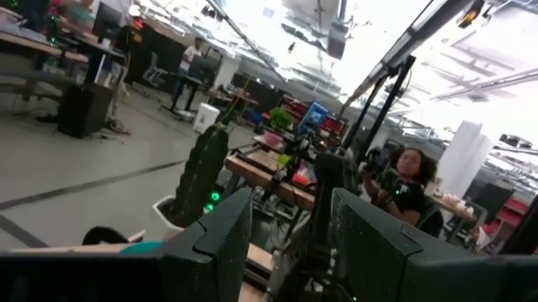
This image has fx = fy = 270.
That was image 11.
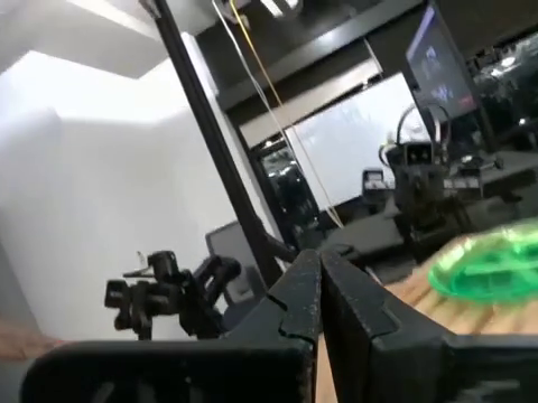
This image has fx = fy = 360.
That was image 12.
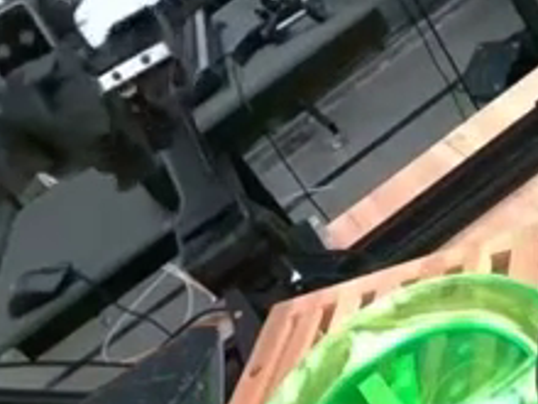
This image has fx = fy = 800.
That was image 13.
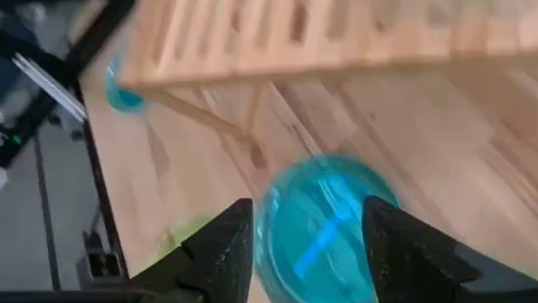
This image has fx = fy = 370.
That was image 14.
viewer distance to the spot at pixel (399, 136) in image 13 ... 3.21 m
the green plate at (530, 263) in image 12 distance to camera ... 0.33 m
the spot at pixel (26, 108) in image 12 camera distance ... 2.91 m
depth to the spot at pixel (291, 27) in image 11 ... 4.65 m
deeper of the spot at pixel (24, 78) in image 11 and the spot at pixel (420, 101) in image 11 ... The spot at pixel (420, 101) in image 11
